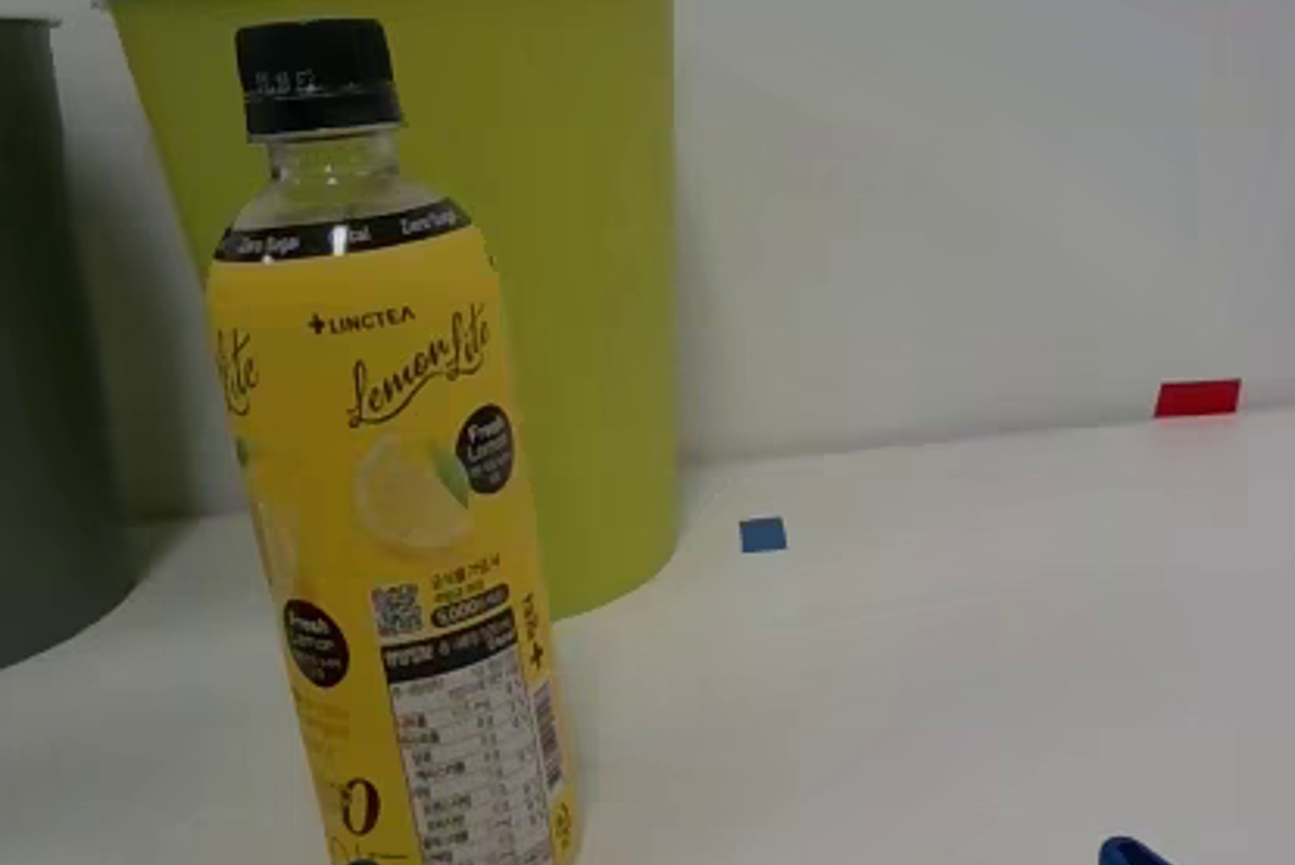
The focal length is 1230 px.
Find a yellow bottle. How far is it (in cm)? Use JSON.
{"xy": [360, 351], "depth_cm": 24.6}
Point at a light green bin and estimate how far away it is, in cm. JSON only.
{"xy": [553, 107], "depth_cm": 40.2}
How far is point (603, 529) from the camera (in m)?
0.469
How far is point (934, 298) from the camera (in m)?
0.613
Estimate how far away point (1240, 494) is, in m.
0.534
